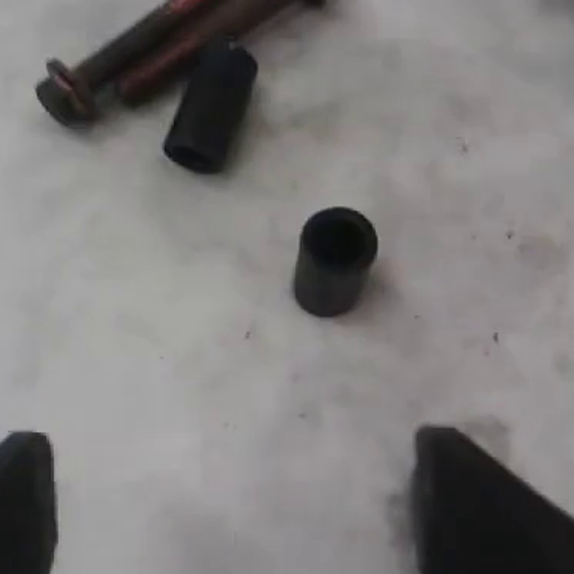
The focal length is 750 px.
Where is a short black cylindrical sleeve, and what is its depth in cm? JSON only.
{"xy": [337, 259], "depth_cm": 18.7}
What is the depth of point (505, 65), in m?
0.228
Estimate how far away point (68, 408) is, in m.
0.198
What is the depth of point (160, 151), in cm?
22.3
